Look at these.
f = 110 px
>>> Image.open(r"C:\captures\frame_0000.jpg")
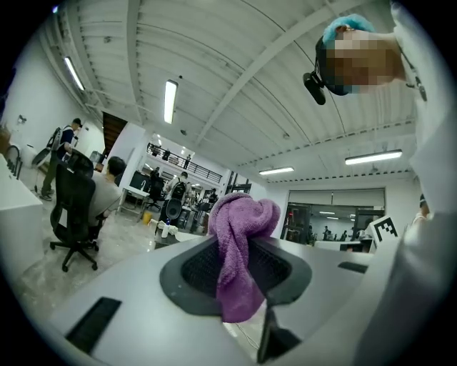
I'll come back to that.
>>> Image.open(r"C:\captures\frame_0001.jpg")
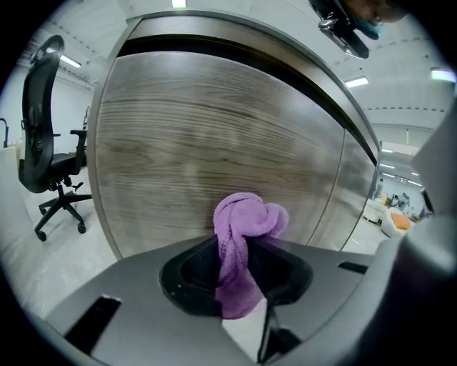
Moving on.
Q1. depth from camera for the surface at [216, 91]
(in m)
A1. 0.09 meters.

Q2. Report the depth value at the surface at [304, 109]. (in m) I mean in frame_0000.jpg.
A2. 1.32 meters.

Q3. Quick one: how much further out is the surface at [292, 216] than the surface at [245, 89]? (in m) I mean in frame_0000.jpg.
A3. 2.57 meters.

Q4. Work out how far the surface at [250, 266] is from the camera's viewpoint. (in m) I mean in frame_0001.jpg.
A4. 0.08 meters.

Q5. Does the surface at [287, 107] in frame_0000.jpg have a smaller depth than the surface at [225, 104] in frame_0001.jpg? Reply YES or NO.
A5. NO.

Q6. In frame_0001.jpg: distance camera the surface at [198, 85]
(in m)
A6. 0.08 meters.

